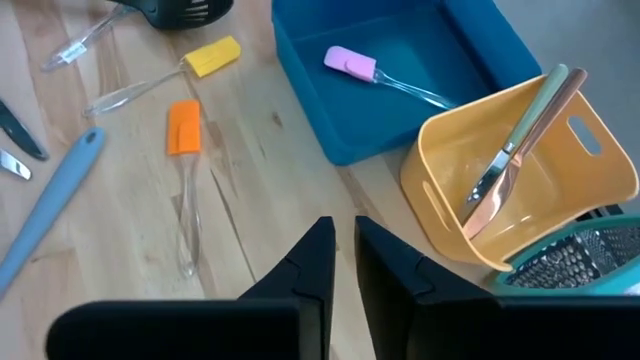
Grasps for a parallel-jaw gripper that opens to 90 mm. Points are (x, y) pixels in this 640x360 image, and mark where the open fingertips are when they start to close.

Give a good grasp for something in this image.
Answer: [[345, 83], [356, 50]]

